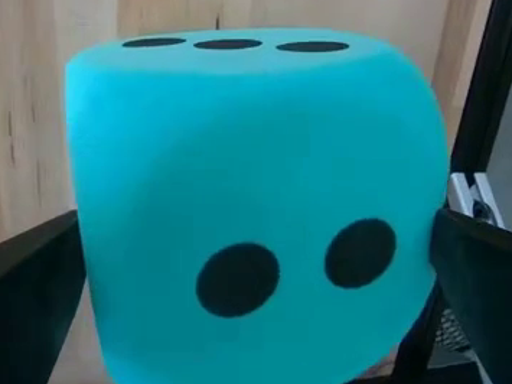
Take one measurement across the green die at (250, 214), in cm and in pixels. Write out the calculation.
Real span: about 7.7 cm
Opposite edges: (77, 223), (439, 206)
Apparent span = sqrt((439 - 77)^2 + (223 - 206)^2) = 362 px
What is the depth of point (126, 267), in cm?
8.7
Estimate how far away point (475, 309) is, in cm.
9.0
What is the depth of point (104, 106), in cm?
8.3
